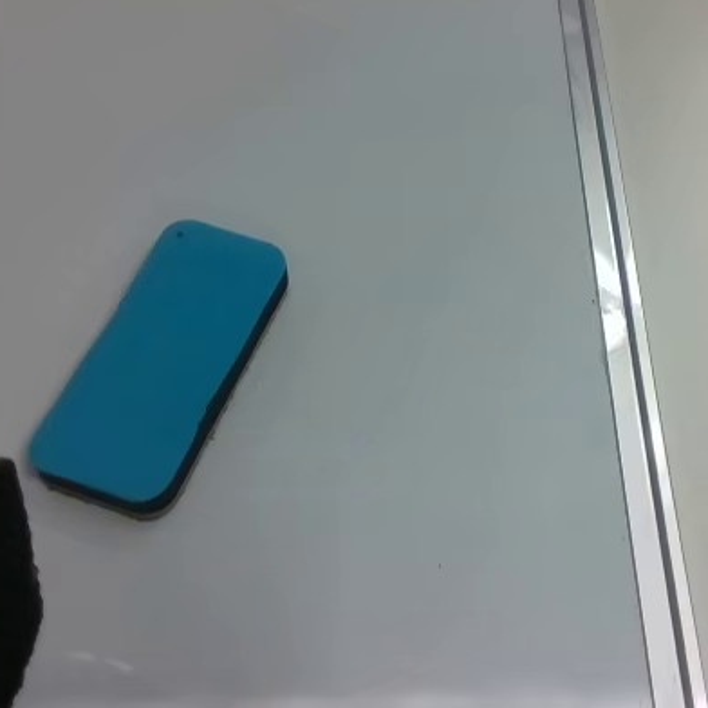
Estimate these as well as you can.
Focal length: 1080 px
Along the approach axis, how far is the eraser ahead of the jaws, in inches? The remaining forward travel before the fingers are even with the eraser is 9.4in.
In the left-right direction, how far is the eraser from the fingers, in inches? For the fingers to line up with the eraser, the hand should shift 4.2in left.
